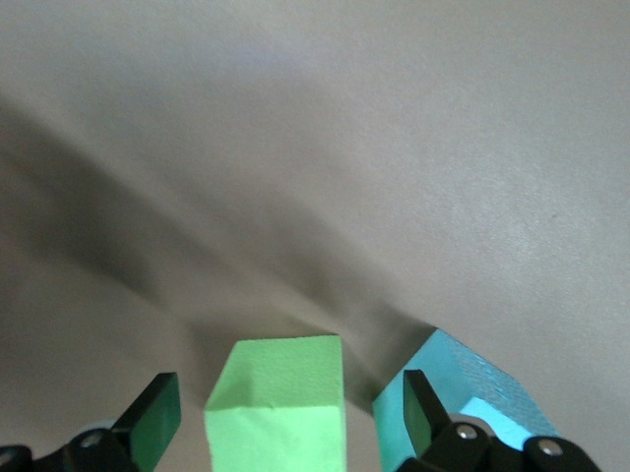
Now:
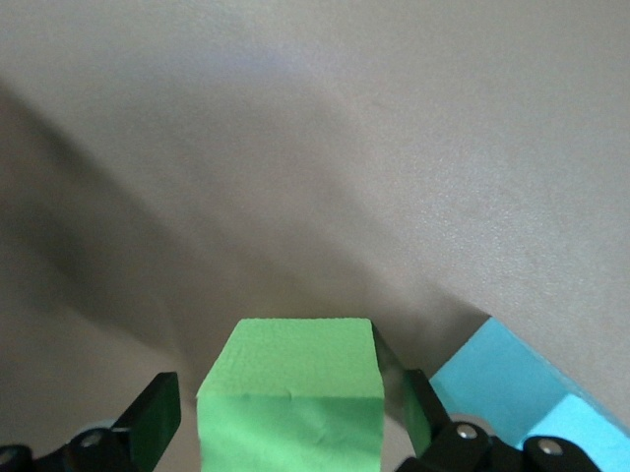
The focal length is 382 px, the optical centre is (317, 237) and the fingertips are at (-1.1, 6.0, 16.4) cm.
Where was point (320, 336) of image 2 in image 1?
[298, 355]
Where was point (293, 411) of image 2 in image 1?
[275, 420]
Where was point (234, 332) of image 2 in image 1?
[232, 354]
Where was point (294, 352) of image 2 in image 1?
[277, 370]
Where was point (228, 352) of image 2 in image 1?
[227, 373]
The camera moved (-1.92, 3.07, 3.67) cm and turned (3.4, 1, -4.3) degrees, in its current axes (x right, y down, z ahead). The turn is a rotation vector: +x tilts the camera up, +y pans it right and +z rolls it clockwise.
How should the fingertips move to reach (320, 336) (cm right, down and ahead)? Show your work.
Match in image 1: (298, 355)
Lens distortion: small
With the camera's turn undone = (298, 355) rotated by (-3.4, -1, 4.3) degrees = (281, 378)
Disparity in y = 378 - 336 = 42 px
Pixels from centre = 378 - 237 = 141 px
Depth = (focal length * move down - pixels from centre * move ahead) / disparity = (382 * 3.07 - 141 * 3.67) / 42 = (1172.74 - 517.47) / 42 = 655.27 / 42 = 15.6 cm
Right of the camera = (x - centre x) * depth / focal length = (320 - 317) * 15.6 / 382 = 0.1 cm
Down from the camera = (y - centre y) * depth / focal length = (336 - 237) * 15.6 / 382 = 4.0 cm
Offset = (right, down, depth) - fingertips = (0.1, 4.0, 15.6) - (-1.1, 6.0, 16.4) = (1.2, -2.0, -0.8) cm
If I closed now, would that point be between the fingertips? no
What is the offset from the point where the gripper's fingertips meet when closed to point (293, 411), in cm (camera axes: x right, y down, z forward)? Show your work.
Match in image 1: (275, 420)
Lens distortion: small
With the camera's turn undone = (275, 420) rotated by (-3.4, -1, 4.3) degrees = (252, 445)
Disparity in x = 252 - 293 = -41 px
Pixels from centre = 252 - 317 = -65 px
Depth = (focal length * move right - pixels from centre * move ahead) / disparity = (382 * (-1.92) - (-65) * 3.67) / (-41) = (-733.44 - (-238.55)) / (-41) = -494.89 / (-41) = 12.1 cm
Right of the camera = (x - centre x) * depth / focal length = (293 - 317) * 12.1 / 382 = -0.8 cm
Down from the camera = (y - centre y) * depth / focal length = (411 - 237) * 12.1 / 382 = 5.5 cm
Offset = (right, down, depth) - fingertips = (-0.8, 5.5, 12.1) - (-1.1, 6.0, 16.4) = (0.3, -0.5, -4.3) cm
If I closed now, would that point be between the fingertips? maybe
